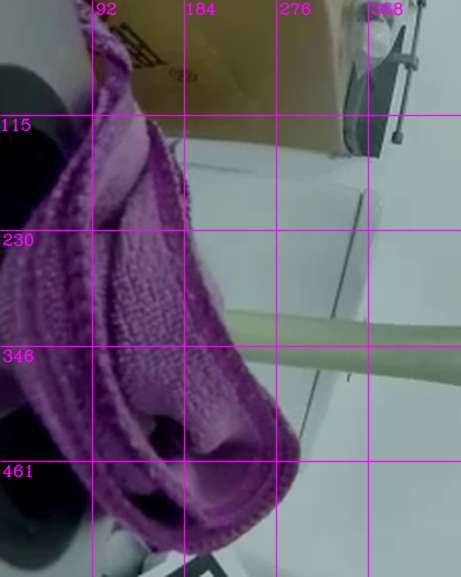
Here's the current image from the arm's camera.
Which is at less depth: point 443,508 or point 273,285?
Point 273,285
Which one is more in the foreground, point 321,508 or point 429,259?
Point 429,259
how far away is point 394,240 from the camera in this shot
Approx. 481 millimeters
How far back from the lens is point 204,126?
Approx. 507 millimeters
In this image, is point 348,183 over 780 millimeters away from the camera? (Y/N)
N
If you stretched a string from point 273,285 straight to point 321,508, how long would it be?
Approx. 575 millimeters
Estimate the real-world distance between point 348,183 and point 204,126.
Approx. 271 millimeters
